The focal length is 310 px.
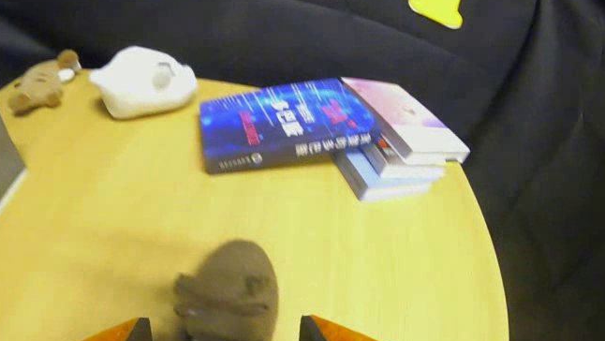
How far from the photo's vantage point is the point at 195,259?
321mm

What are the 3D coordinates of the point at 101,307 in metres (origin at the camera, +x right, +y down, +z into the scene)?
(-0.200, 0.162, 0.236)

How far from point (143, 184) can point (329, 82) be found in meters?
0.389

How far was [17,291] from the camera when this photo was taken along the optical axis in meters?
0.203

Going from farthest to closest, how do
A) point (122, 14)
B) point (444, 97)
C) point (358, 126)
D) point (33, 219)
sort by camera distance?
point (444, 97) → point (122, 14) → point (358, 126) → point (33, 219)

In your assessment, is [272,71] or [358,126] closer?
[358,126]

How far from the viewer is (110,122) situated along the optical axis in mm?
480

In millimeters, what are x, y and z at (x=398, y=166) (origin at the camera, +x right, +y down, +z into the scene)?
(150, -10, 464)

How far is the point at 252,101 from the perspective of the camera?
51.6 cm

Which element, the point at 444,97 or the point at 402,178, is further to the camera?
the point at 444,97

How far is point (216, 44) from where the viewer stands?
2.194 feet

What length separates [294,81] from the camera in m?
0.751

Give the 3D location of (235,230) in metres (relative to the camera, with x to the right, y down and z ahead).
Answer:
(-0.082, 0.086, 0.368)

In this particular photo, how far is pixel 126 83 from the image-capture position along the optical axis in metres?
0.433

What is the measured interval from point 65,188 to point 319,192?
1.240 ft

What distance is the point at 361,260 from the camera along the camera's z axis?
38.0cm

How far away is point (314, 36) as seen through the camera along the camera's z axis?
668 millimetres

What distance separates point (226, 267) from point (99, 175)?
27.6 centimetres

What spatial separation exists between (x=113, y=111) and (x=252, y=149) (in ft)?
0.900

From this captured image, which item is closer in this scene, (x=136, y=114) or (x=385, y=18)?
(x=136, y=114)

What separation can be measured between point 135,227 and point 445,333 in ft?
1.425

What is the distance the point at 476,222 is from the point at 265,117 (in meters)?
0.434

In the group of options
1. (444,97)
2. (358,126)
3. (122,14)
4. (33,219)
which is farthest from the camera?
(444,97)
